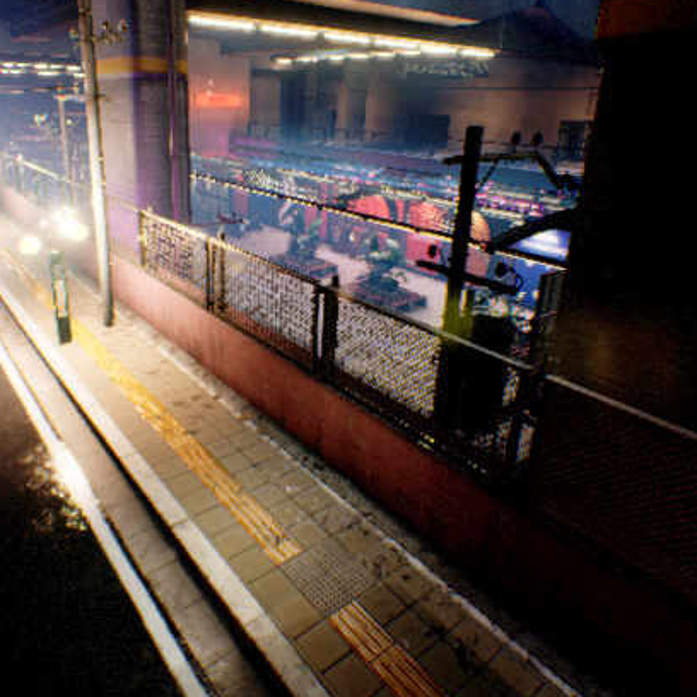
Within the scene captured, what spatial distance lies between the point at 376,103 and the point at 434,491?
61.9 metres

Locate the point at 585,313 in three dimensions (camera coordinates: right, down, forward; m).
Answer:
(2.33, -0.38, 5.79)

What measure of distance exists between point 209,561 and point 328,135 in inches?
2849

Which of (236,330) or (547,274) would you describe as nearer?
(236,330)

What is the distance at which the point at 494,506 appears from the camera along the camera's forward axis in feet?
16.8

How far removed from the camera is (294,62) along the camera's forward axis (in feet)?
162

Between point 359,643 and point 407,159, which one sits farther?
point 407,159

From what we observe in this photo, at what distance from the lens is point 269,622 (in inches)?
192

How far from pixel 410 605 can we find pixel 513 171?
27.5m

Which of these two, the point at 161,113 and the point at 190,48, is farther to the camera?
the point at 190,48

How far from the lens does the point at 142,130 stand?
41.3 ft

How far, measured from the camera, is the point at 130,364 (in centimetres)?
872

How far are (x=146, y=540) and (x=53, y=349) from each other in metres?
4.80

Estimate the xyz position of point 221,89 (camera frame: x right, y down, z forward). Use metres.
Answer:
(-11.19, -22.84, 44.90)

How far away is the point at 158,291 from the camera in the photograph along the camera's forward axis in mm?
9514

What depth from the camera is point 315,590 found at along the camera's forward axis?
523cm

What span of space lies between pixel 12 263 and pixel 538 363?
12566mm

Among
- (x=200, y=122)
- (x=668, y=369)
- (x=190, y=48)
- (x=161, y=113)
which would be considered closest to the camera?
(x=668, y=369)

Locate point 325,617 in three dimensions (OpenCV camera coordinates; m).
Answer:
(-0.23, 2.25, 4.99)

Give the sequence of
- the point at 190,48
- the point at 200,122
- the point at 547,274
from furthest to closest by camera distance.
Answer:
the point at 200,122 > the point at 190,48 > the point at 547,274

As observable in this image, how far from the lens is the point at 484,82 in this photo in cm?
5046

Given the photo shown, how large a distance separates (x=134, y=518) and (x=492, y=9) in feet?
66.7

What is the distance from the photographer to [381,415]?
585cm
